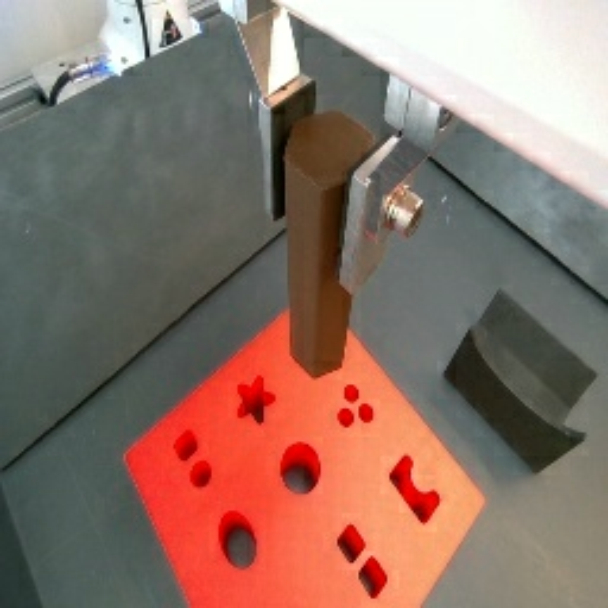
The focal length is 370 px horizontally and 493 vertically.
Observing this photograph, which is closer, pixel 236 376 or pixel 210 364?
pixel 236 376

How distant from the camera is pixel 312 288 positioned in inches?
6.12

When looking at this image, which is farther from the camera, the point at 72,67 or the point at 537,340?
the point at 72,67

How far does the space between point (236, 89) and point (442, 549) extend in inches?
17.08

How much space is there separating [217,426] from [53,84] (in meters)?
0.559

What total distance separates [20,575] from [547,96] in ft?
1.390

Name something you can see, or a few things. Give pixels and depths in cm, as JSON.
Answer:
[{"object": "red block", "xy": [255, 466], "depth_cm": 32.8}]

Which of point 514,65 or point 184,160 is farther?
point 184,160

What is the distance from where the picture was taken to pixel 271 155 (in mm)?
140

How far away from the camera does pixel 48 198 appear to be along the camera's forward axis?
1.201 feet

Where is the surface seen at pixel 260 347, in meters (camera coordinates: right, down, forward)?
(-0.038, 0.032, 0.381)

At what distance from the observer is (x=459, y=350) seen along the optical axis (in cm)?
39.3

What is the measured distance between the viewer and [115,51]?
539mm

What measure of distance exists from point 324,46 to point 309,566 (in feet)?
1.607

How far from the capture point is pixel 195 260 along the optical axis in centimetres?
45.0

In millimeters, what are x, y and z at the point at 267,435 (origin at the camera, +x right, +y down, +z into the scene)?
(-27, 89, 341)

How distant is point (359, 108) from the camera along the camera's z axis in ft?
1.865

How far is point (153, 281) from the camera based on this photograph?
0.425m
